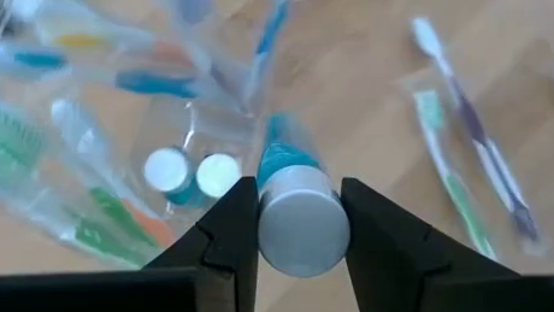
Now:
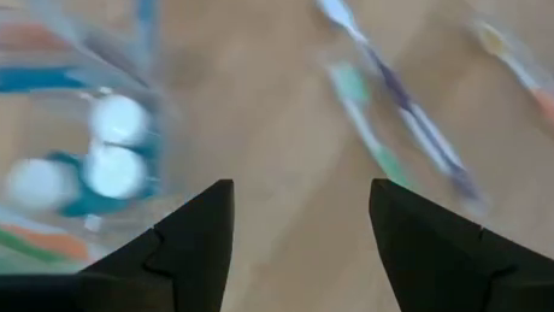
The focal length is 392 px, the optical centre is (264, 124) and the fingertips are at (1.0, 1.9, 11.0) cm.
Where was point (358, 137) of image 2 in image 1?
[431, 160]
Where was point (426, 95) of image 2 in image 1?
[504, 134]
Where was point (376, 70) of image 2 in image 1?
[457, 101]
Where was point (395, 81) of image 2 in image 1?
[474, 114]
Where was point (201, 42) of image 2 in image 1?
[306, 51]
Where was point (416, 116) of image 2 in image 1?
[489, 150]
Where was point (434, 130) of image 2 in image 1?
[504, 167]
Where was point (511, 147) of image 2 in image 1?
out of view
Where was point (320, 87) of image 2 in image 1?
[402, 108]
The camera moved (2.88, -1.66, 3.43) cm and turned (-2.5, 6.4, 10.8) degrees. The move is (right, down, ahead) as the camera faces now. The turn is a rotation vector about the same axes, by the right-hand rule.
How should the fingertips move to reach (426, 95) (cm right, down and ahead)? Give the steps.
Same point in image 1: (504, 134)
Lens distortion: small
Without the rotation = (504, 134) rotated by (2.5, -6.4, -10.8) degrees = (444, 78)
Parallax in x = 444 - 426 = 18 px
Pixels from centre = 444 - 264 = 180 px
Depth = (focal length * move right - pixels from centre * move ahead) / parallax = (392 * 2.88 - 180 * 3.43) / 18 = (1128.96 - 617.4) / 18 = 511.56 / 18 = 28.4 cm
Right of the camera = (x - centre x) * depth / focal length = (426 - 264) * 28.4 / 392 = 11.7 cm
Down from the camera = (y - centre y) * depth / focal length = (95 - 124) * 28.4 / 392 = -2.1 cm
Offset = (right, down, depth) - fingertips = (11.7, -2.1, 28.4) - (1.0, 1.9, 11.0) = (10.7, -4.0, 17.4) cm
If I closed now, would that point be between the fingertips? no
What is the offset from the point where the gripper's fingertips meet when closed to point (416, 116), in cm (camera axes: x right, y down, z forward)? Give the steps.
Same point in image 1: (489, 150)
Lens distortion: small
Without the rotation = (489, 150) rotated by (2.5, -6.4, -10.8) degrees = (434, 96)
Parallax in y = 96 - 116 = -20 px
Pixels from centre = 96 - 124 = -28 px
Depth = (focal length * move down - pixels from centre * move ahead) / parallax = (392 * (-1.66) - (-28) * 3.43) / (-20) = (-650.72 - (-96.04)) / (-20) = -554.68 / (-20) = 27.7 cm
Right of the camera = (x - centre x) * depth / focal length = (416 - 264) * 27.7 / 392 = 10.7 cm
Down from the camera = (y - centre y) * depth / focal length = (116 - 124) * 27.7 / 392 = -0.6 cm
Offset = (right, down, depth) - fingertips = (10.7, -0.6, 27.7) - (1.0, 1.9, 11.0) = (9.7, -2.5, 16.7) cm
If I closed now, would that point be between the fingertips? no
